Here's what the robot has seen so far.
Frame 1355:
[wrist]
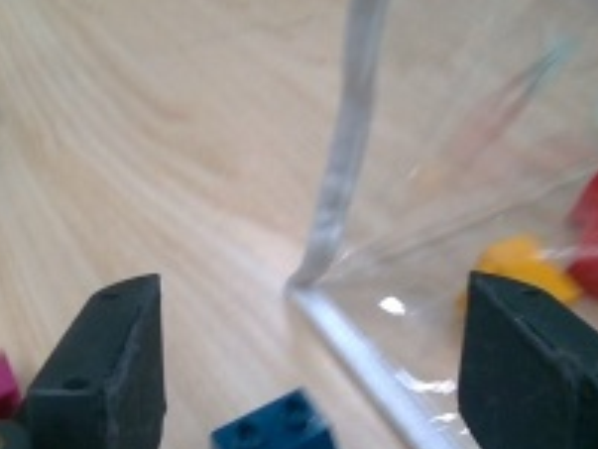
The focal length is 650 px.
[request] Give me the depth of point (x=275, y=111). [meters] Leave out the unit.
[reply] 0.351
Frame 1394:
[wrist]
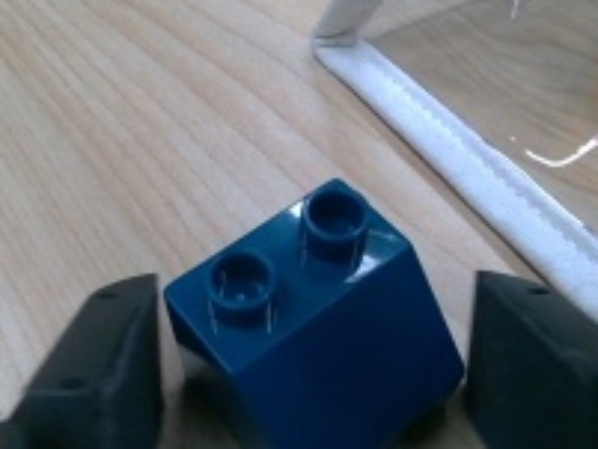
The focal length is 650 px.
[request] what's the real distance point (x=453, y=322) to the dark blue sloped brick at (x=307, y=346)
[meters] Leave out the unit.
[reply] 0.044
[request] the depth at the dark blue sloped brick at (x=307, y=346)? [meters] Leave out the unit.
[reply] 0.076
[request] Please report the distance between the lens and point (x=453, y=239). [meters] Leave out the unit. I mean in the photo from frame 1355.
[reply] 0.289
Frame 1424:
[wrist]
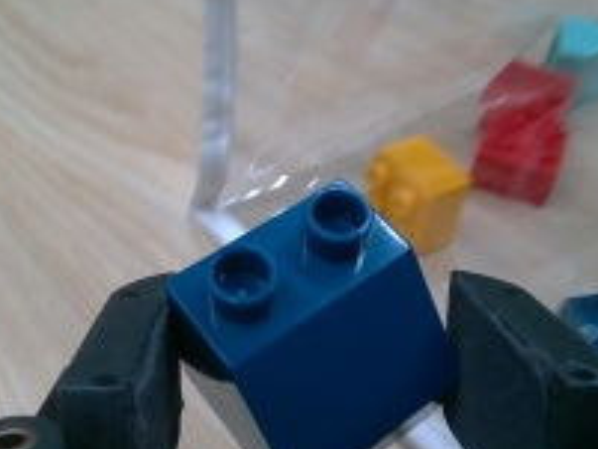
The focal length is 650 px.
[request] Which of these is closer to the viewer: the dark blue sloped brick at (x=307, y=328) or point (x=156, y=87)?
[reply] dark blue sloped brick at (x=307, y=328)
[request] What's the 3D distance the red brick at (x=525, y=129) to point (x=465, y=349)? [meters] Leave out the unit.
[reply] 0.204
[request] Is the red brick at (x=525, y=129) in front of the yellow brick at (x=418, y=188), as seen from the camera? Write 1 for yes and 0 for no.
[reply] 0
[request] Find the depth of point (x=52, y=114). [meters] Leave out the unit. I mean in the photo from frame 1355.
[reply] 0.329
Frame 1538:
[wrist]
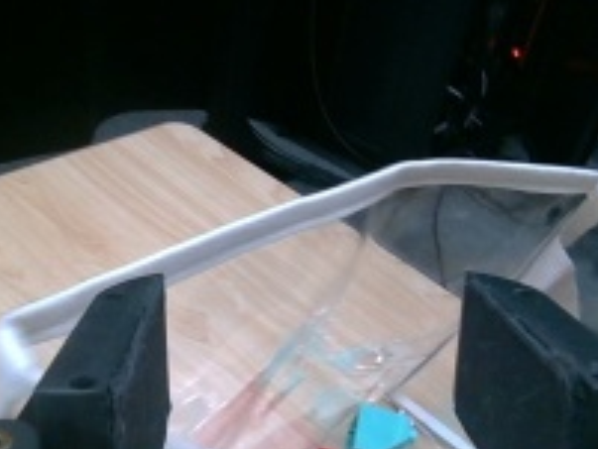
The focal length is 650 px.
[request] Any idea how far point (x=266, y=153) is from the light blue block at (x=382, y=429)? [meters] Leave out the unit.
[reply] 1.480
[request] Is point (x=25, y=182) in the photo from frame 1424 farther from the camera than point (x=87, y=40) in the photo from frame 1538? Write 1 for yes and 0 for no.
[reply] 0
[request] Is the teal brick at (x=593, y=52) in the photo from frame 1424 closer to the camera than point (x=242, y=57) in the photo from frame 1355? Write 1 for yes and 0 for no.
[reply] 1
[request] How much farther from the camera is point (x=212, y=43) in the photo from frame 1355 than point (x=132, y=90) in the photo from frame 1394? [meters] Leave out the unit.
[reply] 0.249
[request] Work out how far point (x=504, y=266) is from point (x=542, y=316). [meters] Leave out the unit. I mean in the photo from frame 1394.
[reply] 0.047
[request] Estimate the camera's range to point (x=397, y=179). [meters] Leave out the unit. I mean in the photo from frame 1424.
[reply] 0.232
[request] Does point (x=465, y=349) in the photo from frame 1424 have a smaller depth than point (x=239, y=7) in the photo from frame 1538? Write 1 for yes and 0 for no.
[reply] 1
